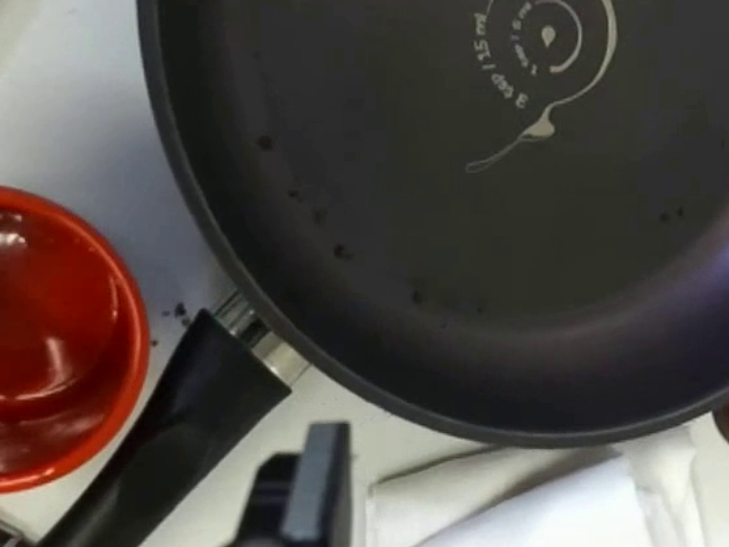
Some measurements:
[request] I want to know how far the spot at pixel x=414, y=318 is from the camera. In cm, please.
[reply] 39.2
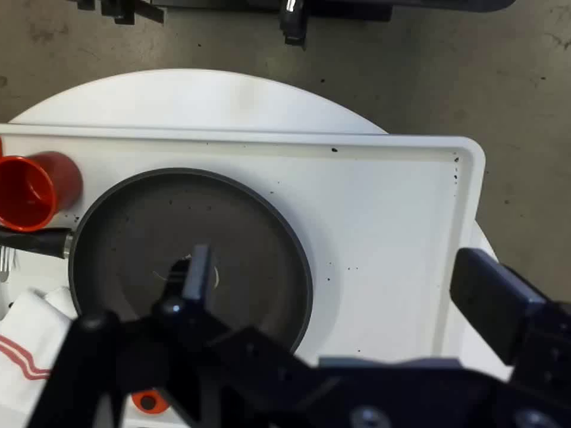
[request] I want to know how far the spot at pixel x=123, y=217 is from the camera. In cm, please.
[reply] 56.6
